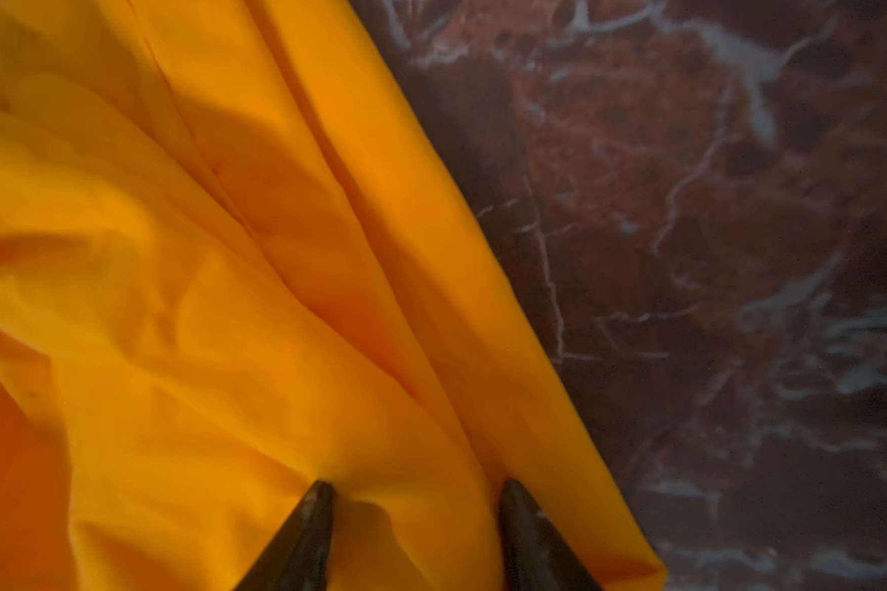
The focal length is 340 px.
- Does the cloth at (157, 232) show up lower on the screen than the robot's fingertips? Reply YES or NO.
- NO
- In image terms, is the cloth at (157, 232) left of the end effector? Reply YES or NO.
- YES
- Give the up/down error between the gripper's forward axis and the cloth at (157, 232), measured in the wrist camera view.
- 63 mm up
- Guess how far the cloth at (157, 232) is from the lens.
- around 86 mm
